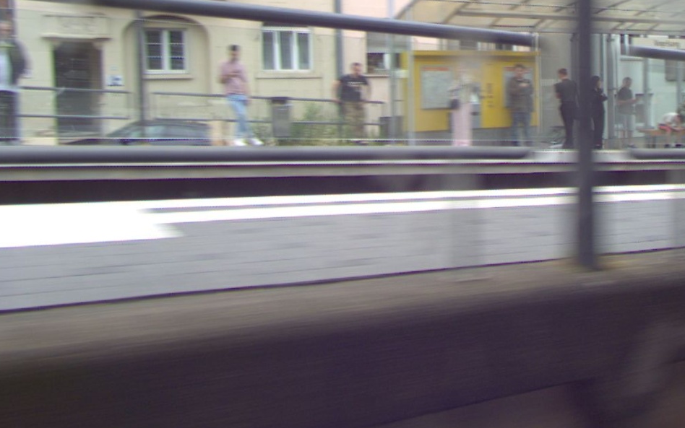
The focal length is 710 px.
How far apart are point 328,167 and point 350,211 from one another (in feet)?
28.0

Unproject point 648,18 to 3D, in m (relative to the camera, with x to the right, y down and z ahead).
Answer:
(7.58, -4.64, 16.61)

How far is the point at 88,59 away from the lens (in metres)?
22.1

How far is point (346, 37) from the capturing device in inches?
923

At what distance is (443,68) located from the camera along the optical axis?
1411 cm

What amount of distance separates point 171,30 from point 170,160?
497 inches

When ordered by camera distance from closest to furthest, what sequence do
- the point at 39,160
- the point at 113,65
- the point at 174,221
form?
the point at 174,221
the point at 39,160
the point at 113,65

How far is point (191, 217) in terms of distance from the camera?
332 centimetres

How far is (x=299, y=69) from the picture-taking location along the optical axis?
23.0m

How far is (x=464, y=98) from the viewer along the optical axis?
13744 mm

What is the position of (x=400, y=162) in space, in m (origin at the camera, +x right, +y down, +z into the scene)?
(1.00, -0.84, 12.08)

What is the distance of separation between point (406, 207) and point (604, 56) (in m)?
1.36

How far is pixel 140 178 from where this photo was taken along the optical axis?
1101 cm

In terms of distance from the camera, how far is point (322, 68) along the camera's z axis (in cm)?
2329

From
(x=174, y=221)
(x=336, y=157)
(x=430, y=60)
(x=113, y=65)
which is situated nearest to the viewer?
(x=174, y=221)

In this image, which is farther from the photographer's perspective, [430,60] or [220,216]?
[430,60]

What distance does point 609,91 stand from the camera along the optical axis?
2.82m

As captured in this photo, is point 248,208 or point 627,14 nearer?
point 248,208

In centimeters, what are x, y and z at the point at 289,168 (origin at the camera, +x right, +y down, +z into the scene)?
(-86, -74, 1195)

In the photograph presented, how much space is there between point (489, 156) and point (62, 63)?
17.8 m

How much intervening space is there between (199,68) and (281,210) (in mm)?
19450

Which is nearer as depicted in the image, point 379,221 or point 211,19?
point 379,221

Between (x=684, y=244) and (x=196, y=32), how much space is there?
20517 mm
